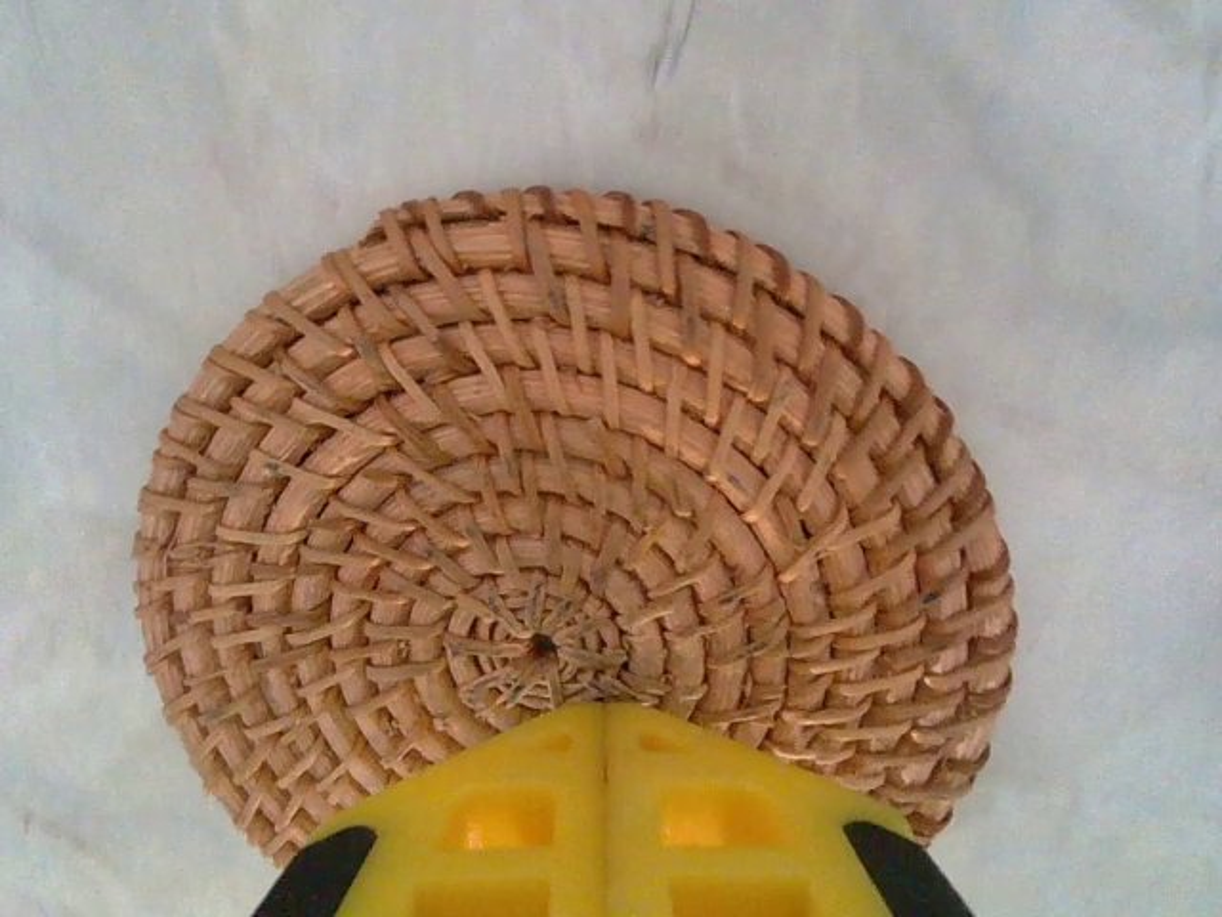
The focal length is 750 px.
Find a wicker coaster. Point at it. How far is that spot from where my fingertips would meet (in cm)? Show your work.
Where the fingertips would meet: pixel (606, 744), depth ≈ 9.3 cm
Wicker coaster: pixel (573, 516), depth ≈ 8.2 cm
Forward = object depth − fingertip depth = 8.2 − 9.3 = -1.1 cm
Right of the fingertips ≈ -0.4 cm
Down from the fingertips ≈ -2.9 cm
Distance = √(forward² + right² + down²) = √((-1.1)² + (-0.4)² + (-2.9)²) = 3.1 cm
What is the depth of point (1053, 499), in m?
0.085
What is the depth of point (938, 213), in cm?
7.7
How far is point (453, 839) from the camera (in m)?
0.068
